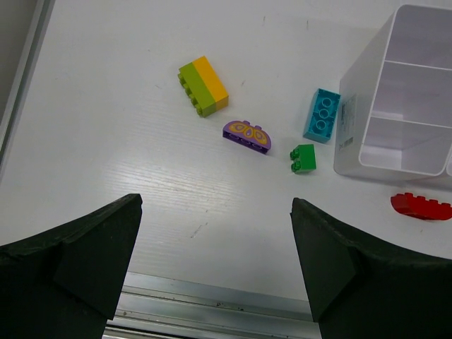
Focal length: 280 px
If the gripper slid straight sideways into the red lego located at (413, 206), which side of the red lego located at (413, 206), as the camera sees it, would take the hit, right or left?
[A] right [B] left
[B]
If I put my fingers on the right side of the red lego located at (413, 206), from the camera's view, are they between the red lego located at (413, 206) and the green lego located at (304, 153)?
[A] yes [B] no
[B]
Which side edge of the image is the lime-green brick located at (196, 91) not nearer to than the green lego located at (304, 153), left or right?
[A] left [B] right
[B]
If a horizontal line swept down the image from its top edge, which would it touch first, the green lego located at (304, 153) or the red lego located at (413, 206)?
[A] the green lego [B] the red lego
[A]
